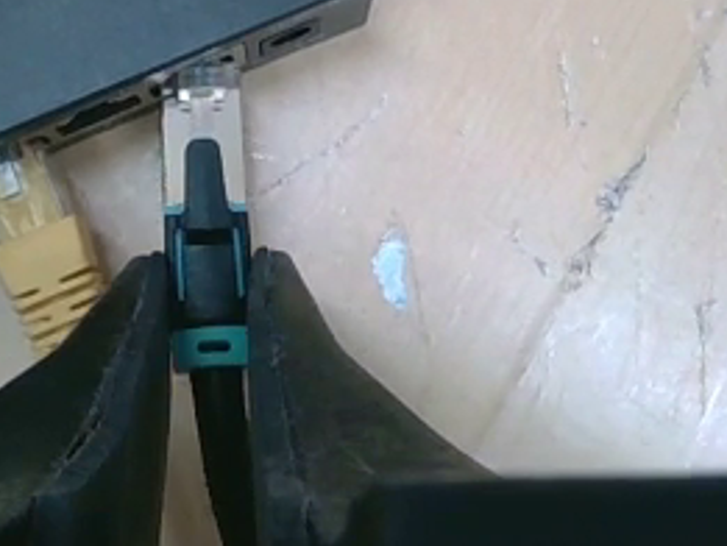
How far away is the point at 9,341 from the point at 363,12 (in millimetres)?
72

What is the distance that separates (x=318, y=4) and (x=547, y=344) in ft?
0.203

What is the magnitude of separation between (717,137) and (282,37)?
69 millimetres

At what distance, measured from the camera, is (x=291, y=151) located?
0.550 ft

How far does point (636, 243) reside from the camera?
0.171 meters

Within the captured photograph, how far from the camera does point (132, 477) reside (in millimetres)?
99

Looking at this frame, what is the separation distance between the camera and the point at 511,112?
6.71 inches

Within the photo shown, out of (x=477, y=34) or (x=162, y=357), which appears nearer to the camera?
(x=162, y=357)

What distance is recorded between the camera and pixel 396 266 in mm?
168

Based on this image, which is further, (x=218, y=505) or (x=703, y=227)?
(x=703, y=227)

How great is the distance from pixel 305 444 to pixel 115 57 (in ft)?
0.247

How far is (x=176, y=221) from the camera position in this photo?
147 millimetres

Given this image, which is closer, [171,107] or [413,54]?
[171,107]

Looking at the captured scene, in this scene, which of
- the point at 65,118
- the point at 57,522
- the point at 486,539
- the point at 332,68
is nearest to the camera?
the point at 486,539

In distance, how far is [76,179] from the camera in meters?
0.165

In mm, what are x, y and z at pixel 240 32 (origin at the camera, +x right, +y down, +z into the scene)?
(-16, -32, 144)

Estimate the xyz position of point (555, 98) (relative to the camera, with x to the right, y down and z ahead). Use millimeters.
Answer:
(29, -27, 171)

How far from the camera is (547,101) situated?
0.171 meters

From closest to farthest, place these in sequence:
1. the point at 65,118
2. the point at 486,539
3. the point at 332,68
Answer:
1. the point at 486,539
2. the point at 65,118
3. the point at 332,68

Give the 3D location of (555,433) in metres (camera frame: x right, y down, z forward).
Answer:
(0.028, 0.023, 0.169)

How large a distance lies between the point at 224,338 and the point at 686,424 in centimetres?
7.2

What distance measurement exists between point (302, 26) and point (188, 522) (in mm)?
73

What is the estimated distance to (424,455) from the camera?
8.4 cm
